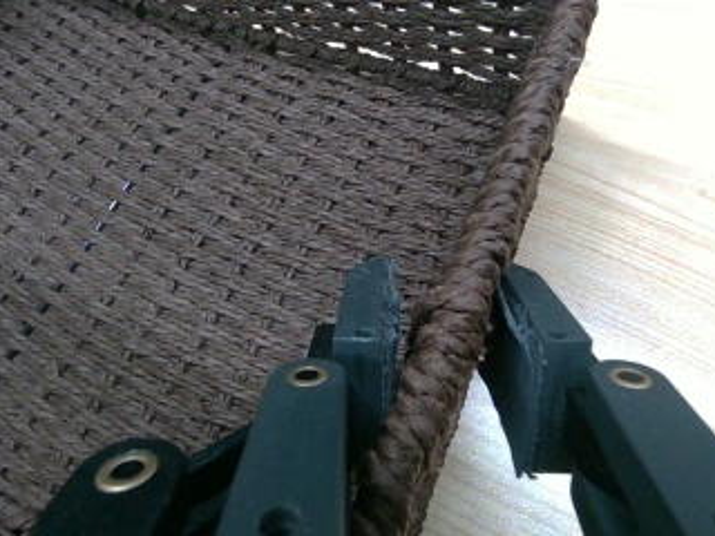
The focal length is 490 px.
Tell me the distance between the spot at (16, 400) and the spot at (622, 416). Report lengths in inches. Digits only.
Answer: 8.2
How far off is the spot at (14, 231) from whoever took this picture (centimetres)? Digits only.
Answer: 22.8
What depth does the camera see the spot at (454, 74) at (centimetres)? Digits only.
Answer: 20.8
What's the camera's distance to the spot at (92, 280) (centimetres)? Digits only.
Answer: 20.7
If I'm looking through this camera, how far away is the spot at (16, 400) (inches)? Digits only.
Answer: 7.4
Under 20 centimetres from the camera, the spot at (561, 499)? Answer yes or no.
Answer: yes
